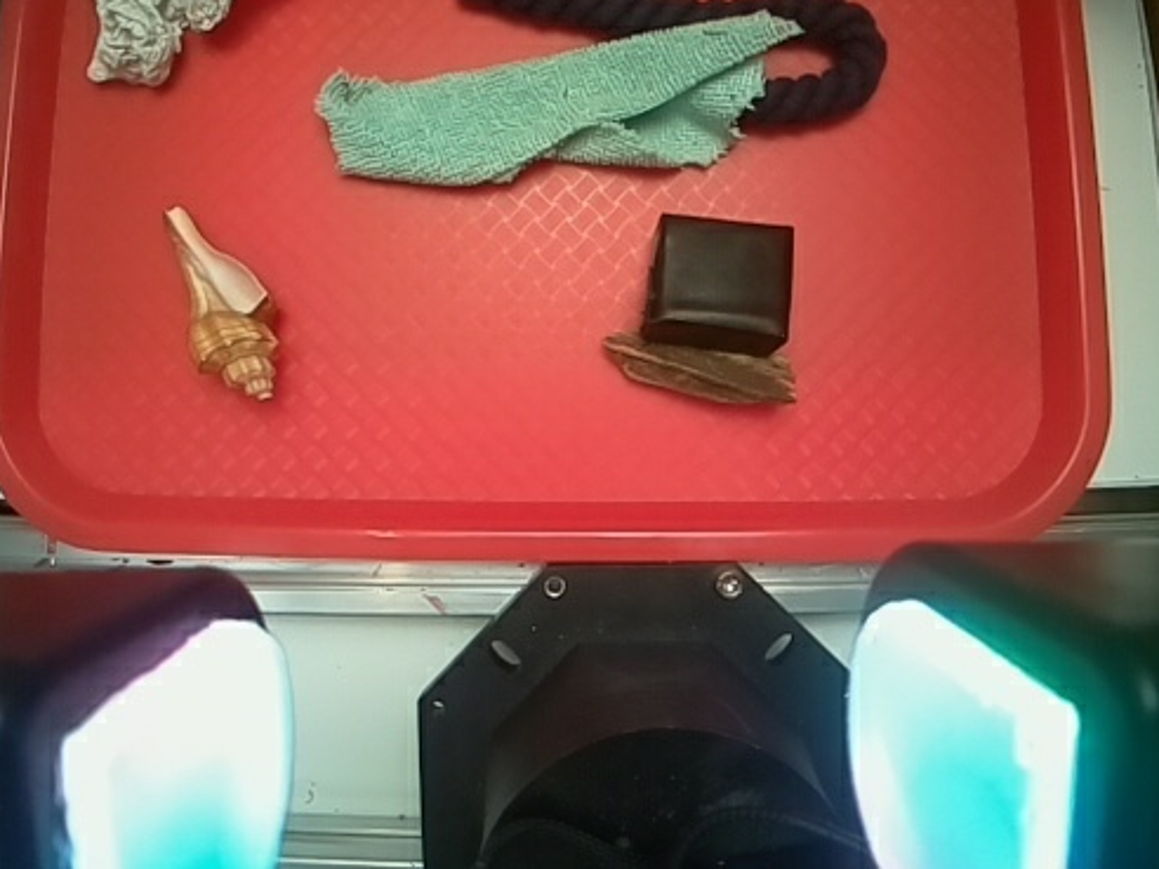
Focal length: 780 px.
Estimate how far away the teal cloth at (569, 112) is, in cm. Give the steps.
True size ≈ 17.4 cm
Edges: (332, 148), (763, 84)
Size in the image = √((763 − 332)² + (148 − 84)²) = 436 px
Depth = focal length × true size / size in the image = 780 × 17.4 / 436 = 31.1 cm
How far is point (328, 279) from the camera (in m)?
0.31
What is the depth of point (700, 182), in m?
0.32
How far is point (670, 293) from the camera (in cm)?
27.8
